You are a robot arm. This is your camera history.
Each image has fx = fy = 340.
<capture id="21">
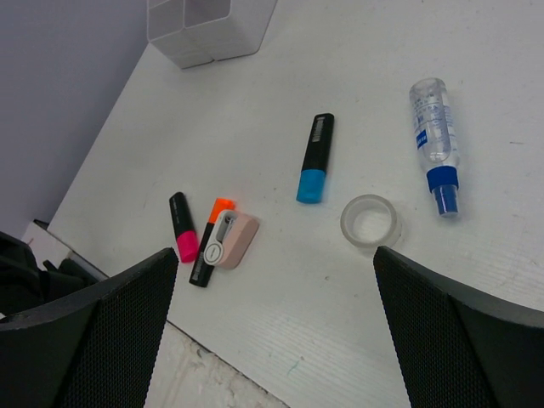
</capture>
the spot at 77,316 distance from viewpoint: 3.1 in
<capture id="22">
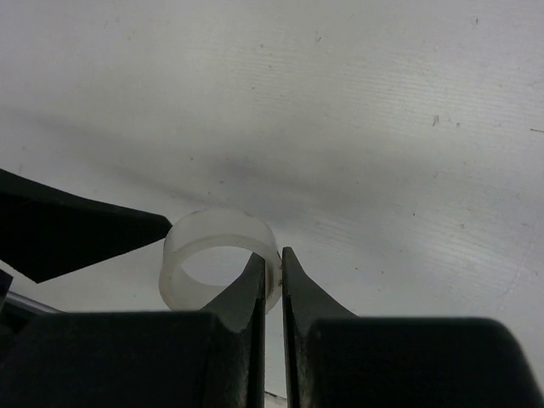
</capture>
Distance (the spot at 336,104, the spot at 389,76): 1.6 in
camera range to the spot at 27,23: 12.0 in
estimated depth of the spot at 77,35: 11.6 in
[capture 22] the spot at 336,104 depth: 9.7 in
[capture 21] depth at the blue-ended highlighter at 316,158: 13.8 in
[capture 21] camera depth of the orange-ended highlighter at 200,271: 14.9 in
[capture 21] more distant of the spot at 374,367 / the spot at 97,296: The spot at 374,367
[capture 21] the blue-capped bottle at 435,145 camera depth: 10.8 in
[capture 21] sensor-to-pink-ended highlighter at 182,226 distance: 16.4 in
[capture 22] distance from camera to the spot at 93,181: 12.6 in
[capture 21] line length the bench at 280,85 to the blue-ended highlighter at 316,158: 5.9 in
